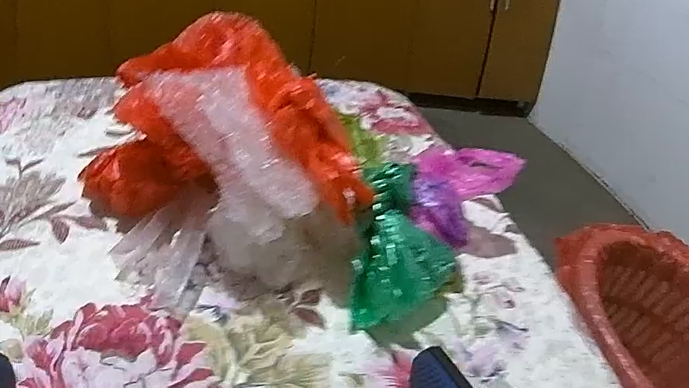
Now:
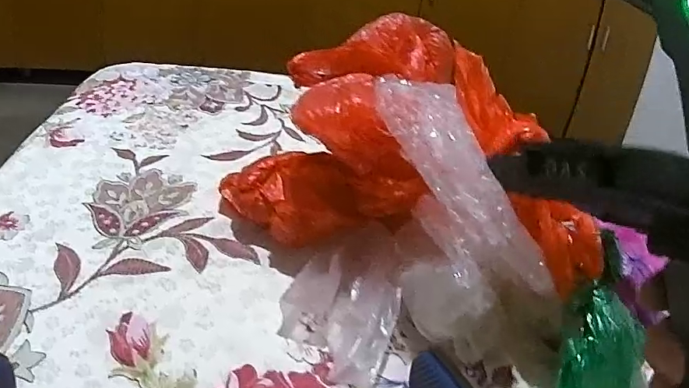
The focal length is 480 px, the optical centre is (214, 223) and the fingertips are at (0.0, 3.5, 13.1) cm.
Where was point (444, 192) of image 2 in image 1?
[219, 152]
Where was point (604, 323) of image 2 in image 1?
[385, 243]
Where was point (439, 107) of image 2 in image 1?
[223, 87]
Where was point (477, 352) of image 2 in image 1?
[282, 278]
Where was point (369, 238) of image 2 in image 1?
[188, 198]
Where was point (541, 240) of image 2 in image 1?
[312, 178]
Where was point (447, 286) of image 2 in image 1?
[233, 224]
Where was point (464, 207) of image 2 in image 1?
[237, 161]
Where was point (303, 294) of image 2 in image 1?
[133, 248]
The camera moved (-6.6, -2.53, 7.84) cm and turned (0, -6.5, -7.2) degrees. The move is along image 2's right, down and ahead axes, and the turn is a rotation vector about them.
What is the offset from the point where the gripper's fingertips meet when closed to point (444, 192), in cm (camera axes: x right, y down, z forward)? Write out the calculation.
Same point in image 1: (219, 152)
Lens distortion: too large to triangulate
Depth by eye ≈ 19.5 cm
Right of the camera ≈ 10.2 cm
Down from the camera ≈ -1.4 cm
From the fingertips = (right, down, depth) - fingertips = (10.2, -1.4, 19.5) - (0.0, 3.5, 13.1) = (10.2, -4.9, 6.4) cm
Between the fingers? no
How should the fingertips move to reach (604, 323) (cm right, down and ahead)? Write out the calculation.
Same point in image 1: (385, 243)
Lens distortion: too large to triangulate
Depth by eye ≈ 17.8 cm
Right of the camera ≈ 19.7 cm
Down from the camera ≈ 5.1 cm
From the fingertips = (right, down, depth) - fingertips = (19.7, 5.1, 17.8) - (0.0, 3.5, 13.1) = (19.7, 1.6, 4.7) cm
Between the fingers? no
